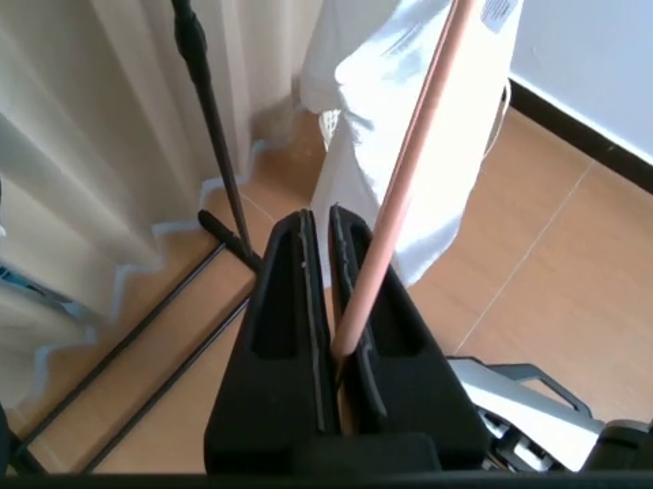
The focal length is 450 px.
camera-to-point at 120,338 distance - 1.1 m.
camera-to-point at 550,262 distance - 1.3 m.
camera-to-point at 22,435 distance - 1.0 m.
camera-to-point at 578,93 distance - 1.3 m.
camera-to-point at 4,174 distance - 0.6 m.
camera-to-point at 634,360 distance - 1.2 m.
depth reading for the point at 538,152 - 1.4 m.
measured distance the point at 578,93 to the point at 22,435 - 1.8 m.
